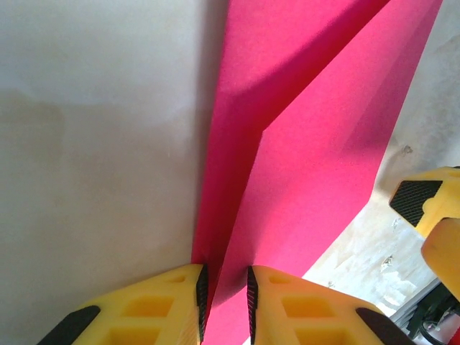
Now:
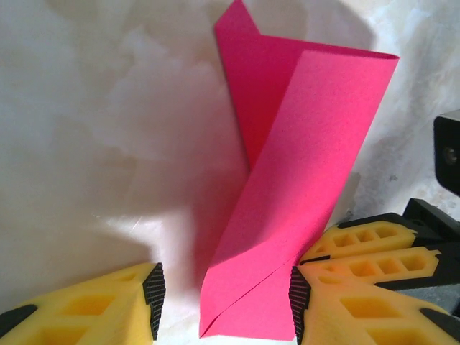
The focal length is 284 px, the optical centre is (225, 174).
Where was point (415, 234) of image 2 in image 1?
out of view
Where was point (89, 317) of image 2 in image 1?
on the gripper
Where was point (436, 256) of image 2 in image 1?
out of view
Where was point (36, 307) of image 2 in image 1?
on the gripper
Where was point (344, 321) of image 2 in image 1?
on the gripper
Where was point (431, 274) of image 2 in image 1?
out of view
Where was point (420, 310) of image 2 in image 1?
on the gripper
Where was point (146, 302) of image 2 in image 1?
on the gripper
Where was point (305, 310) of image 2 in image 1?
on the gripper
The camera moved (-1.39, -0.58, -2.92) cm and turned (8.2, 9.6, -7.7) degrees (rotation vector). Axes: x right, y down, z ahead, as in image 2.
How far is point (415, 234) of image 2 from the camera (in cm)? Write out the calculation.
Match in image 1: out of view, so can't triangulate
Depth by eye ≈ 14.8 cm
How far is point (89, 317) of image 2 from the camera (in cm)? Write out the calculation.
Match in image 1: it moves with the camera, so can't triangulate
Depth by eye ≈ 6.0 cm
